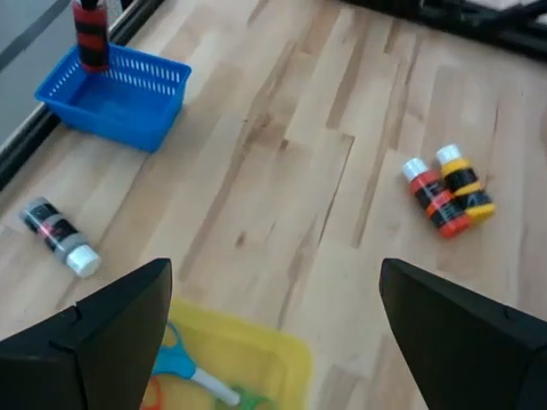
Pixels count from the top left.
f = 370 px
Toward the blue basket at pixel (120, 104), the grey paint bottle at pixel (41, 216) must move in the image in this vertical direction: up.
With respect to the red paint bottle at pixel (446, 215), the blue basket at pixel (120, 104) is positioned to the left in the frame.
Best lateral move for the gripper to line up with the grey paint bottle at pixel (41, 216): left.
